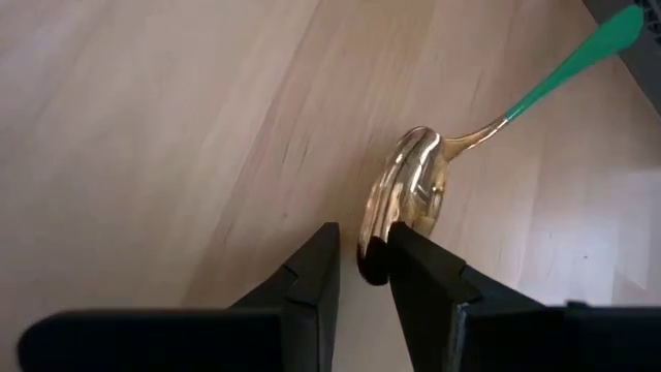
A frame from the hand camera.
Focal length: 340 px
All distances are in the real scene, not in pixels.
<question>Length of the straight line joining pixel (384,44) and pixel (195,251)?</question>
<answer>10.0 centimeters</answer>
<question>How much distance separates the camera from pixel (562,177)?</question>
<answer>19.2 centimeters</answer>
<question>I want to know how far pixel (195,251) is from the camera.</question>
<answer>8.9 centimeters</answer>
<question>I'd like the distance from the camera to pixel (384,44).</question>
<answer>12.9 centimeters</answer>
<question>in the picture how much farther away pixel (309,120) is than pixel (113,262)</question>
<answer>3.0 centimeters</answer>
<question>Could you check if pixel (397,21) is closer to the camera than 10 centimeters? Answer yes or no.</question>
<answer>No</answer>
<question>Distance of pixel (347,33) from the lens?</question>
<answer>12.0 centimeters</answer>
